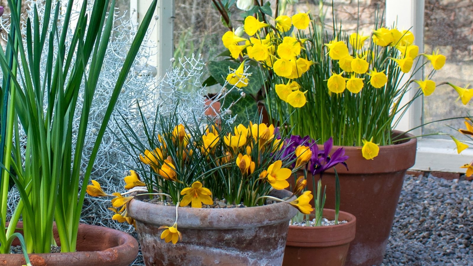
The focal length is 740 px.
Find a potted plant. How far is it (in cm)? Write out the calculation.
Location: (210, 191)
Edges: (89, 185), (311, 208)
Span in the image = √((311 - 89)² + (208 - 185)²) = 223 px
True span ≈ 31.9 cm
Depth = focal length · true span / span in the image = 740 · 31.9 / 223 = 105.9 cm
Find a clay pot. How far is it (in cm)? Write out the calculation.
Location: (370, 195)
Edges: (356, 265), (394, 130)
Span in the image = √((394 - 356)² + (265 - 130)²) = 140 px
True span ≈ 26.9 cm
Depth = focal length · true span / span in the image = 740 · 26.9 / 140 = 142.2 cm
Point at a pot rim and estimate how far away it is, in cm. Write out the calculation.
Location: (212, 215)
Edges: (129, 215), (295, 212)
Span in the image = √((295 - 129)² + (215 - 212)²) = 166 px
True span ≈ 22.6 cm
Depth = focal length · true span / span in the image = 740 · 22.6 / 166 = 100.7 cm
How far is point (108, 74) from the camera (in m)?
1.391
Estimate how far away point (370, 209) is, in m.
1.435
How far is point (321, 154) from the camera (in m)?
1.259
